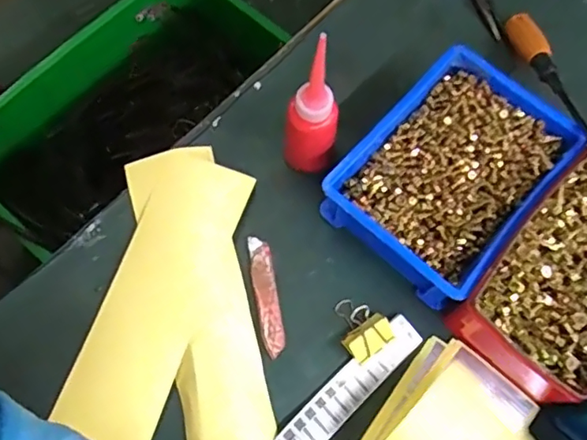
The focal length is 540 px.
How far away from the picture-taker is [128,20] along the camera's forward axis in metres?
1.07

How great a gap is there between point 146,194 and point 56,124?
2.283 ft

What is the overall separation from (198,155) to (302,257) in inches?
5.42

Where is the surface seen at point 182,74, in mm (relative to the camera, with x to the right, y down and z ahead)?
(-226, -297, 1105)

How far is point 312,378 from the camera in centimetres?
45.2

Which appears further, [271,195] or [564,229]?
[271,195]

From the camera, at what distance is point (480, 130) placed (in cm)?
48.3

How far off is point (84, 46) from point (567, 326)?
97.5cm

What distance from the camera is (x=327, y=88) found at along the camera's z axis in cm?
42.7

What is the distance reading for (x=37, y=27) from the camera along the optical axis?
1483mm

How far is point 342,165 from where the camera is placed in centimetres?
45.2

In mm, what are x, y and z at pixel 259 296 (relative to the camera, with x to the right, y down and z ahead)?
(-29, 66, 472)

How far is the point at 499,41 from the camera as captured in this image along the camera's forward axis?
58.0 cm

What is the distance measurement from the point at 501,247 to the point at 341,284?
139 millimetres

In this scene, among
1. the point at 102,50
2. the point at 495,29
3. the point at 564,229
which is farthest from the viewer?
the point at 102,50

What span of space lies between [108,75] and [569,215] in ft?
3.10

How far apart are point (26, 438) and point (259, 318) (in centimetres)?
20.1

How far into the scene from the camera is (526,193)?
0.46m

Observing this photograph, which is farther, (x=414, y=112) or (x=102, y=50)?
(x=102, y=50)

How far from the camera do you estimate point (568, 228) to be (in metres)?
0.44

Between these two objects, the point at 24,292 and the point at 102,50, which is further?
the point at 102,50

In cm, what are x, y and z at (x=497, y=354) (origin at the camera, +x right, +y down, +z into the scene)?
(17.4, 11.5, 46.3)

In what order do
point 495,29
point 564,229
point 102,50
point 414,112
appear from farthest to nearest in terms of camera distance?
point 102,50, point 495,29, point 414,112, point 564,229
